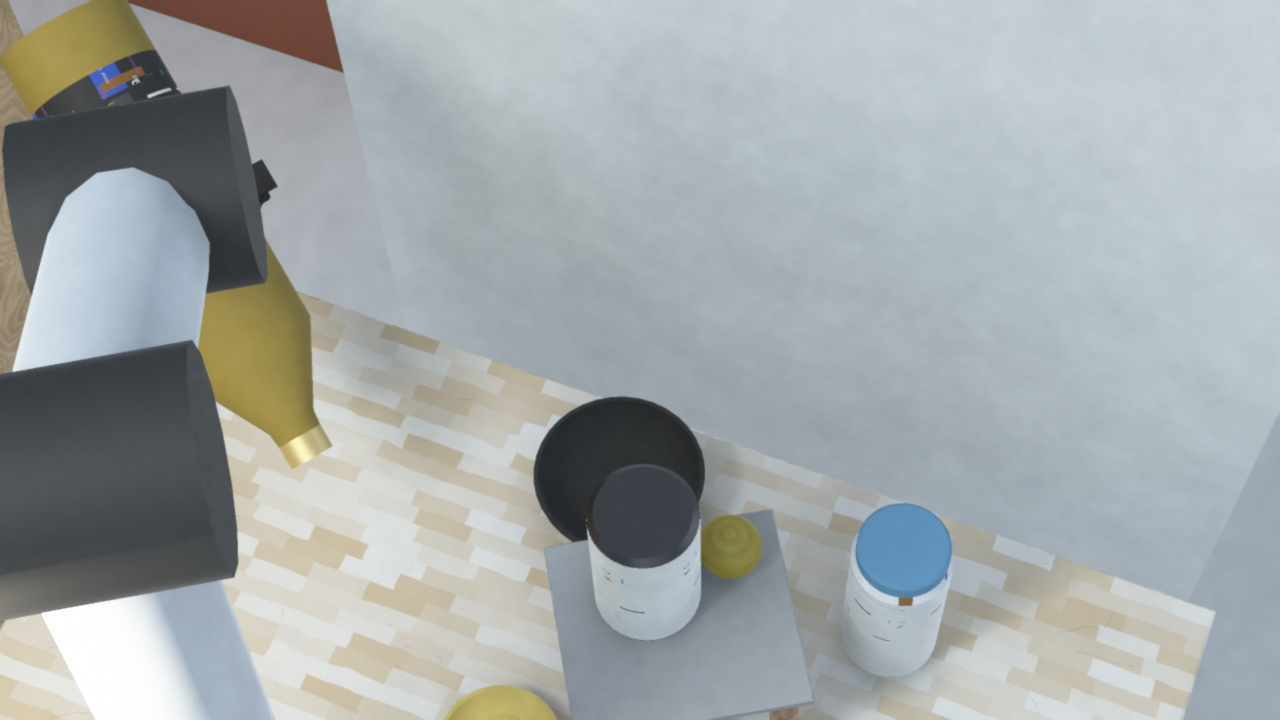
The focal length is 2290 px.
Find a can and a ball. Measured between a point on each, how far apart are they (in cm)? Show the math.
Can: pixel (645, 551), depth ~ 131.1 cm
Ball: pixel (730, 546), depth ~ 140.2 cm
Offset across the image ~ 5.2 cm
Depth offset = 140.2 - 131.1 = 9.1 cm
Total distance = sqrt(offset across the image**2 + depth offset**2) = sqrt(5.2**2 + 9.1**2) = 10.5 cm
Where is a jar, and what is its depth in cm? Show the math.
Location: (896, 589)
Edges: (847, 583), (945, 597)
Size in pixels = sqrt((945 - 847)**2 + (597 - 583)**2) = 99 px
Actual size ~ 6.1 cm
Distance from the camera = focal length * actual size / size in pixels = 2290 * 6.1 / 99 = 141.1 cm
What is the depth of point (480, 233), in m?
1.989
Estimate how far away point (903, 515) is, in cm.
140.6
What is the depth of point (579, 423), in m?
1.583
